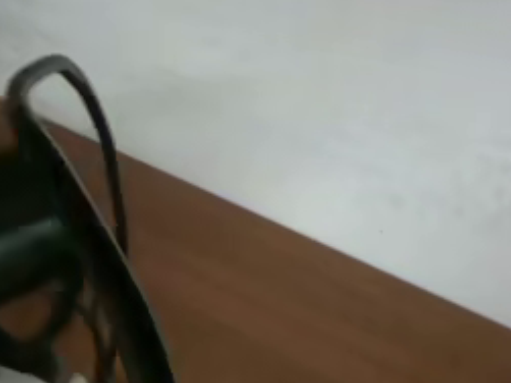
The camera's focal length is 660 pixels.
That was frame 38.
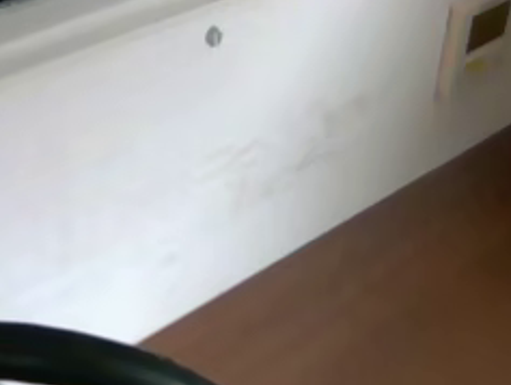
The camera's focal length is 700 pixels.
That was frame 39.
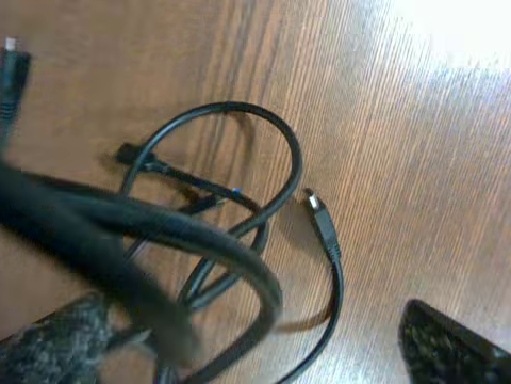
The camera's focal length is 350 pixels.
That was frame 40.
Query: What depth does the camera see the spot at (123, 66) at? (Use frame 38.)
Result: The depth is 71.5 cm.
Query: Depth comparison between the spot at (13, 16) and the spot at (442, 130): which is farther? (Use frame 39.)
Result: the spot at (442, 130)
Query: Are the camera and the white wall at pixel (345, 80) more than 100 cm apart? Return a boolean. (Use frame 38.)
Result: false
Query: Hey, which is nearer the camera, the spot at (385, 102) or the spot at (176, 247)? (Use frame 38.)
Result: It's the spot at (385, 102).
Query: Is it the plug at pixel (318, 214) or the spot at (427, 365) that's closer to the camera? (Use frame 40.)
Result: The spot at (427, 365), it seems.
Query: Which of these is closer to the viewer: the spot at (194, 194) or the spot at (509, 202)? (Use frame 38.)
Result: The spot at (509, 202) is closer.
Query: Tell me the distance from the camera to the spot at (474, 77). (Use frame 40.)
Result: Close to 21.7 cm.
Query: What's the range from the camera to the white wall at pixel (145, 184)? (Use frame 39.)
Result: 67.4 cm or so.
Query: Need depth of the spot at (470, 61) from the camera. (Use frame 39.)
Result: Somewhere near 92.5 cm.
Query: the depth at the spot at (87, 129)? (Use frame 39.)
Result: The camera is 59.7 cm from the spot at (87, 129).
